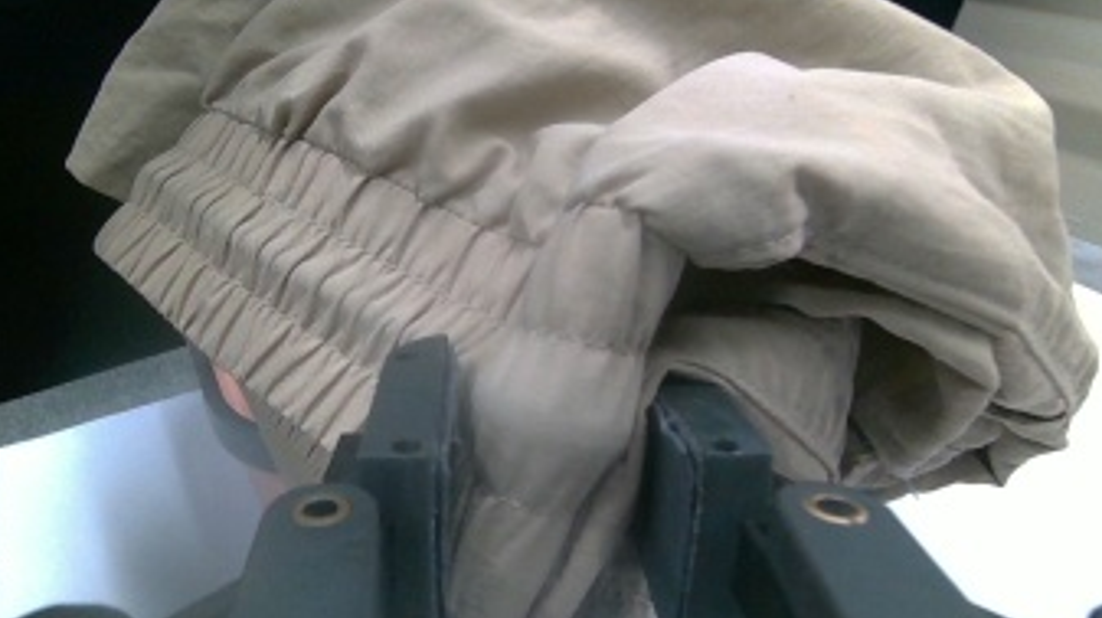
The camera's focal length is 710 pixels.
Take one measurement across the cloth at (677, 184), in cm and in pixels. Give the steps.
Real span ~ 12.9 cm
Edges: (283, 422), (936, 30)
Span in the image = sqrt((936 - 283)**2 + (422 - 30)**2) = 762 px
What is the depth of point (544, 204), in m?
0.12
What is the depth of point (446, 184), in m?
0.14
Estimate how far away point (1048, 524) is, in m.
0.27
